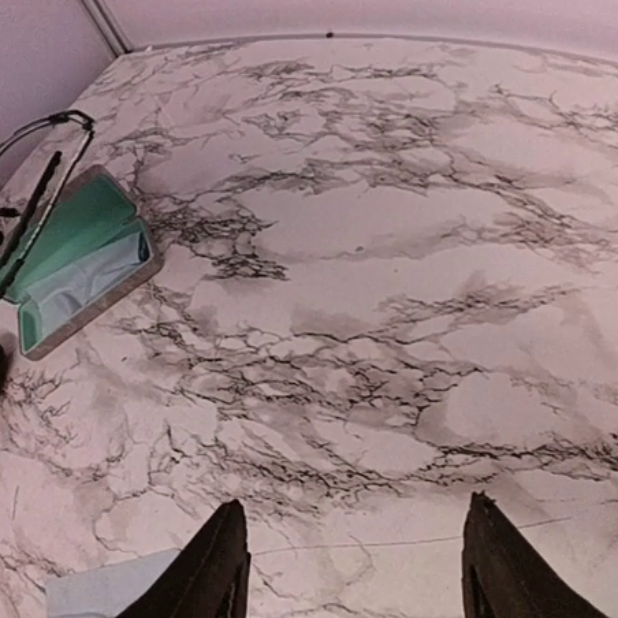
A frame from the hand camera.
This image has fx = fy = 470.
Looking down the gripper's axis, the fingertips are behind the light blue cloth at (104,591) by 7 centimetres.
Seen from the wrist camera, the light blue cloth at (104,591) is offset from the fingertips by 16 centimetres to the left.
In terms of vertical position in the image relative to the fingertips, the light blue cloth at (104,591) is further down.
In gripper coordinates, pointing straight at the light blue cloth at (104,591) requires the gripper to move down.
